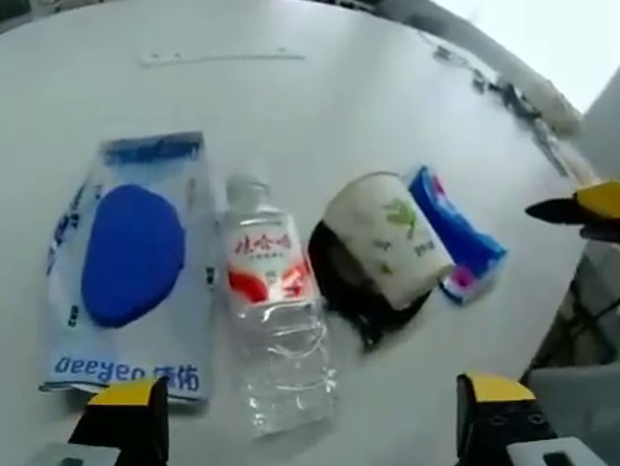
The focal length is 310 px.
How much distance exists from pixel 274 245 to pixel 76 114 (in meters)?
0.306

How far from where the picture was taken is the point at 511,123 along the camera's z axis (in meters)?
0.750

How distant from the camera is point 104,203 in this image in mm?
200

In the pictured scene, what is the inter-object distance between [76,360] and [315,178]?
0.834 ft

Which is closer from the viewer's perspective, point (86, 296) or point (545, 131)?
point (86, 296)

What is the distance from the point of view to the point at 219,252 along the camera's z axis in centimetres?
21.1

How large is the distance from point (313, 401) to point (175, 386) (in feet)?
0.269

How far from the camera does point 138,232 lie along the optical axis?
197 millimetres

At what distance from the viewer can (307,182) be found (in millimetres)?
293

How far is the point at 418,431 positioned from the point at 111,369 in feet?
0.680

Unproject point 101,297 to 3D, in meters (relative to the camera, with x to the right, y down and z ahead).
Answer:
(-0.134, 0.040, 0.162)

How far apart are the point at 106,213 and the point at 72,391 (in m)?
0.130

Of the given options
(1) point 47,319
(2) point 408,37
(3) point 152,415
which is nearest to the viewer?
(3) point 152,415

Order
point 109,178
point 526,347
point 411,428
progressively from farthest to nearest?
point 526,347 → point 109,178 → point 411,428

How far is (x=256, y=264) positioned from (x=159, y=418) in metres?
0.097

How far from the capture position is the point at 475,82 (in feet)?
2.949

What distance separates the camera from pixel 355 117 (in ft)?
1.325

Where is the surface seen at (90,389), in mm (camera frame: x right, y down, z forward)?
(-116, 81, 117)

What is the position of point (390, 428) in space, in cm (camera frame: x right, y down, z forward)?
(5.6, 13.3, 17.6)

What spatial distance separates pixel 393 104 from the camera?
47.9 cm

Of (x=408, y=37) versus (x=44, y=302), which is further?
(x=408, y=37)

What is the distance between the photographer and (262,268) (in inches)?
6.37

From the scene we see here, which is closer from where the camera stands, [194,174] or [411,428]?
[411,428]
